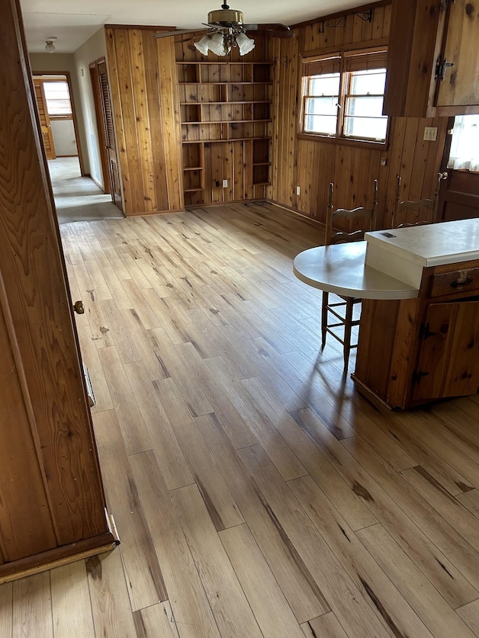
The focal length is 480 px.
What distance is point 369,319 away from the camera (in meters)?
2.68

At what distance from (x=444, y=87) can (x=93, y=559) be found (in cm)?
226

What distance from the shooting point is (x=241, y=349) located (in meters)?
3.26

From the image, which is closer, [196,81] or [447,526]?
[447,526]

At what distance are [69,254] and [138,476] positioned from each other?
12.0 ft

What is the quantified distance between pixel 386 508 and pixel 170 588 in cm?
93

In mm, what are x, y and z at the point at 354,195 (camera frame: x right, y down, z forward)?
(1331, -1433, 5559)

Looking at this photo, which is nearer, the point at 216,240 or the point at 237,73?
the point at 216,240

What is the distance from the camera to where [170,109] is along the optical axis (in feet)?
21.3

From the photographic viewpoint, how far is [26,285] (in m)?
1.41

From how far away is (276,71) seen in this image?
6838 millimetres

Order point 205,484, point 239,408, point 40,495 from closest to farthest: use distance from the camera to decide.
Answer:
1. point 40,495
2. point 205,484
3. point 239,408

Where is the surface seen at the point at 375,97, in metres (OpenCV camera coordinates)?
(1.40, -2.29, 4.94)

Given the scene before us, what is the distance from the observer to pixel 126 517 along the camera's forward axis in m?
1.97

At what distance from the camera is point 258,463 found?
7.41 feet

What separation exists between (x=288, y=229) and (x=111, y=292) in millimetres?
2747

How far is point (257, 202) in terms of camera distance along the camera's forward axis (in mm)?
7677

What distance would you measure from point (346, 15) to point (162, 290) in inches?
141

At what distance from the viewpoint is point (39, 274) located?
4.63 ft

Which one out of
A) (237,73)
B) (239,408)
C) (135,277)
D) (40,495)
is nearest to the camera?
(40,495)

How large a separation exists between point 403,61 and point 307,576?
6.60ft

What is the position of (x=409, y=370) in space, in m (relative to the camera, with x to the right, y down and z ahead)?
(0.86, 0.26, 2.42)
